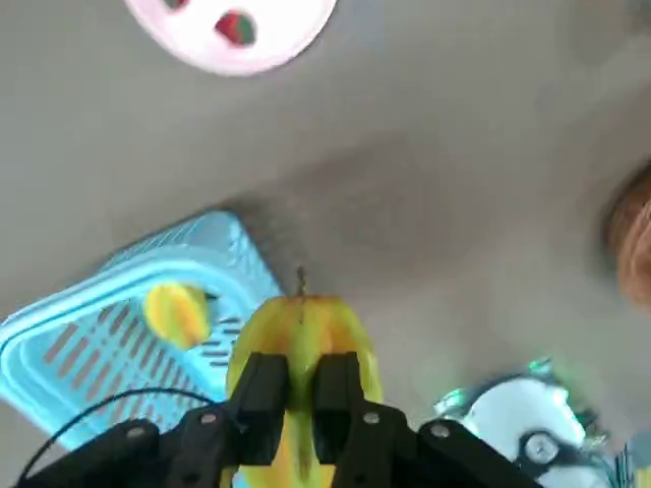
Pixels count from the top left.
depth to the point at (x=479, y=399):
645mm
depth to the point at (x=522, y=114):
437mm
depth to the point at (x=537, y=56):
409mm
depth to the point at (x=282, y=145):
431mm
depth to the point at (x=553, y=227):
513mm
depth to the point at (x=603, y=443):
766mm
